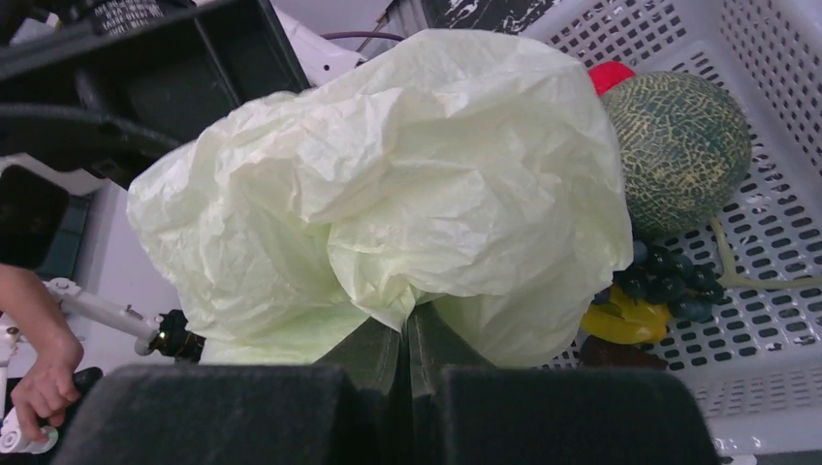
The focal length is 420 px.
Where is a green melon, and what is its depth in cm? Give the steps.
Location: (678, 118)
Edges: (665, 73), (701, 224)
Span in the image = sqrt((701 - 665)^2 + (224 - 73)^2) = 155 px
True span ≈ 10.5 cm
Distance = focal length * true span / span in the image = 420 * 10.5 / 155 = 28.5 cm
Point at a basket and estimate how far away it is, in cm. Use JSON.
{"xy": [743, 357], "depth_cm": 29.8}
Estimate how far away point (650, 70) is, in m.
0.394
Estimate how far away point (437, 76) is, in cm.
10.8
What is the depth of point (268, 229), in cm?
11.3
